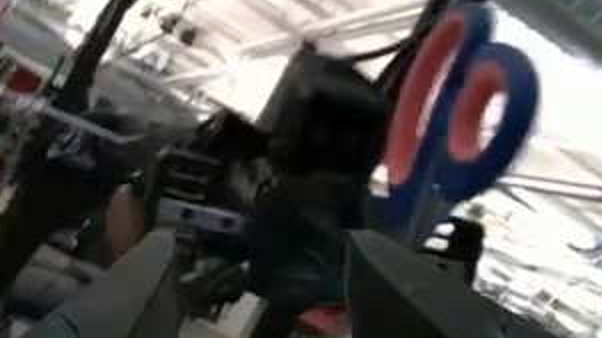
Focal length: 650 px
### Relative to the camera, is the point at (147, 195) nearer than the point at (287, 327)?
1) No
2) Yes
2

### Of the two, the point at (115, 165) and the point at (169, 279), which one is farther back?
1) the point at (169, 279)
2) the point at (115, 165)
2

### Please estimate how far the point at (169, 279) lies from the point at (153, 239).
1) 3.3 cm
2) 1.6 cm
2

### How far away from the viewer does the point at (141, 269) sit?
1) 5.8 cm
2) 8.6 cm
2

